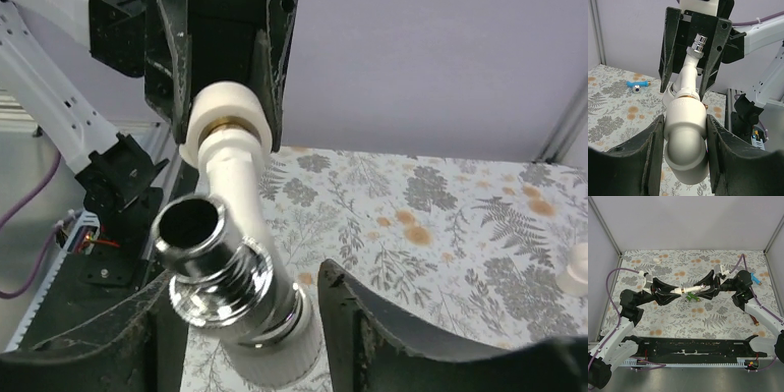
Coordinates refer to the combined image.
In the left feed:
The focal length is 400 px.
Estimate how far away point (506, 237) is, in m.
0.606
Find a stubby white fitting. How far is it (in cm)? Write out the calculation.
Position in the image: (578, 271)
Opposite edges: (571, 247), (571, 294)
Size in the image = 294 − 247 = 47 px
Actual size ≈ 6.2 cm
Distance from the camera = focal length × actual size ÷ size in the image = 400 × 6.2 ÷ 47 = 52.8 cm
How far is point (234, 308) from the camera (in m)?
0.095
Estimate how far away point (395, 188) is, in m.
0.686
